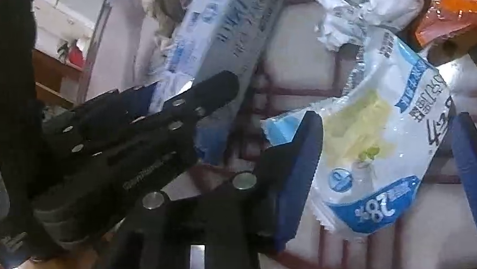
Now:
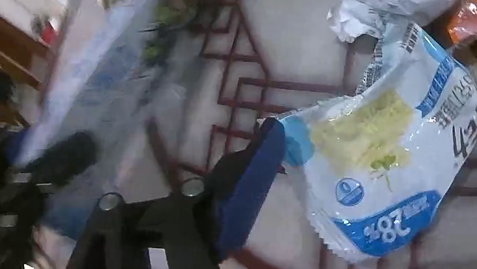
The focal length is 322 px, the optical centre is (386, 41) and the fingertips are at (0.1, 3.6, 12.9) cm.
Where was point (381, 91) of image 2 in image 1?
[364, 92]
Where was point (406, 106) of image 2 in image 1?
[386, 104]
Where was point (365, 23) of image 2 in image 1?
[346, 33]
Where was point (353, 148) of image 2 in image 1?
[343, 142]
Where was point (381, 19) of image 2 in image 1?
[360, 28]
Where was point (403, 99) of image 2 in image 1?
[383, 98]
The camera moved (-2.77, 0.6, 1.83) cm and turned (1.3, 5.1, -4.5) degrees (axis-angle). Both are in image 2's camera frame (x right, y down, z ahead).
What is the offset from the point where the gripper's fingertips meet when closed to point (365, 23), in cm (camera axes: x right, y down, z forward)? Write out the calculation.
Same point in image 1: (346, 33)
Lens distortion: small
Corrected for the turn = (346, 33) rotated by (-1.3, -5.1, 4.5) degrees = (317, 36)
Shift in x = 317 - 365 = -48 px
Pixels from centre = 317 - 386 = -69 px
Depth = (focal length × move right - pixels from centre × move ahead) / shift = (322 × (-2.77) - (-69) × 1.83) / (-48) = (-891.94 - (-126.27)) / (-48) = -765.67 / (-48) = 16.0 cm
Right of the camera = (x - centre x) × depth / focal length = (365 - 386) × 16.0 / 322 = -1.0 cm
Down from the camera = (y - centre y) × depth / focal length = (23 - 41) × 16.0 / 322 = -0.9 cm
Offset = (right, down, depth) - fingertips = (-1.0, -0.9, 16.0) - (0.1, 3.6, 12.9) = (-1.1, -4.5, 3.1) cm
If I closed now, would that point be between the fingertips? no
